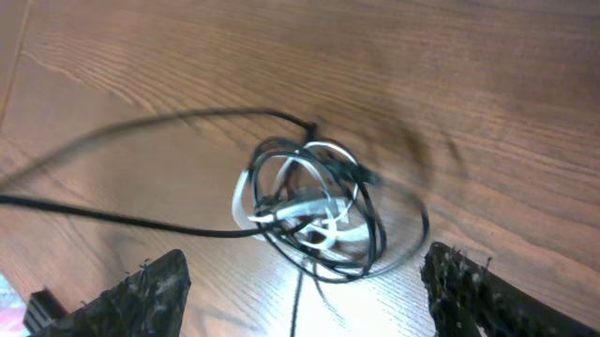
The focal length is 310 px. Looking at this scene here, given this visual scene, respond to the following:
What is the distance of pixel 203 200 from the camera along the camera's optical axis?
1.299 feet

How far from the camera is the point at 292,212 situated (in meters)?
0.317

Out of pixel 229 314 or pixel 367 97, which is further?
pixel 229 314

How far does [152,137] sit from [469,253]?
1.406ft

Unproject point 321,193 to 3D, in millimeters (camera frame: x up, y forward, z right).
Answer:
(-28, 320, 25)

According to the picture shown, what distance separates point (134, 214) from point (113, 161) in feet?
0.336

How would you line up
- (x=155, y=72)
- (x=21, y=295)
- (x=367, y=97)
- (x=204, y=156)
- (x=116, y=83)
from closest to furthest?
(x=367, y=97), (x=204, y=156), (x=155, y=72), (x=116, y=83), (x=21, y=295)

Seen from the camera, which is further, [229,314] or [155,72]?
[155,72]

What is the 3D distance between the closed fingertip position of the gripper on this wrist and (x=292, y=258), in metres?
0.245

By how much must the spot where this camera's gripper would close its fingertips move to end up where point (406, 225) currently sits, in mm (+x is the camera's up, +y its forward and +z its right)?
(-19, 185, 101)

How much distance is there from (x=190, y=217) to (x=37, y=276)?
0.425 meters

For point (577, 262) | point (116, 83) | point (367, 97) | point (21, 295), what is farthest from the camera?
point (21, 295)

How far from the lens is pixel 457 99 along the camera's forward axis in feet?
0.883

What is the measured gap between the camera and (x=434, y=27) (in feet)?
0.926

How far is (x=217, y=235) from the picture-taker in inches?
15.03

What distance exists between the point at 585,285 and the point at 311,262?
21.9 centimetres

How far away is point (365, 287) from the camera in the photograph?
0.961ft

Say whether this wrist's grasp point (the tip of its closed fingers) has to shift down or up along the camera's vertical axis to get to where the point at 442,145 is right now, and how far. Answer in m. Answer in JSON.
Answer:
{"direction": "up", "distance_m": 0.054}

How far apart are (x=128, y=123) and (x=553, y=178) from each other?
53.4 centimetres

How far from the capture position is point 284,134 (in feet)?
1.140

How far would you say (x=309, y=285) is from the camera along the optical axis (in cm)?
32.0

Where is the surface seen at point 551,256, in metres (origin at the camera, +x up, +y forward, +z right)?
(-0.068, 0.230, 0.195)

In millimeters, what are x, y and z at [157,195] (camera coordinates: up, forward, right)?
(-41, 439, -203)

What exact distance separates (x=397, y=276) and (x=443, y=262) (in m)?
0.216

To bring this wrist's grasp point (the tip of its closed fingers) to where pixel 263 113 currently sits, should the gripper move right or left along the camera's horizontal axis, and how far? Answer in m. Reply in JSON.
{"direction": "left", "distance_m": 0.039}

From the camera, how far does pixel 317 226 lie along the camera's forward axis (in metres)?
0.312
